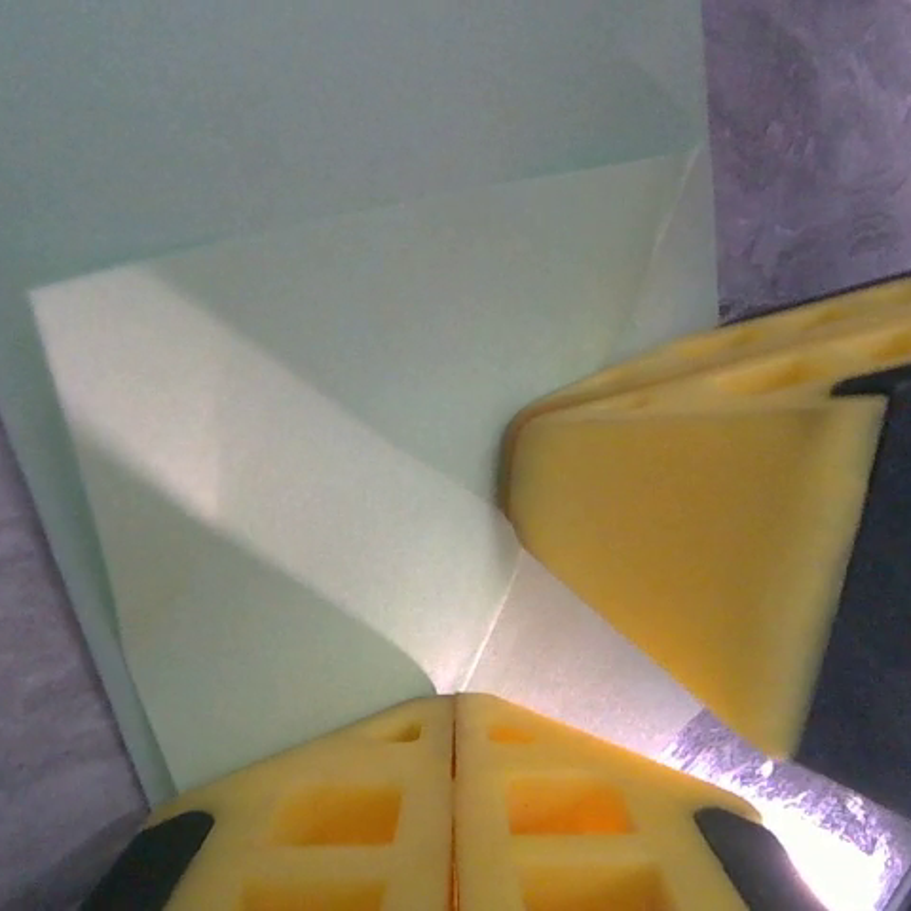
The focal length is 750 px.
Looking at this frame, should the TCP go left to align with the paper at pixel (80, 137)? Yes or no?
yes
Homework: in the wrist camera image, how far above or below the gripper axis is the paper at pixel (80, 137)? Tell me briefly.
69mm up.
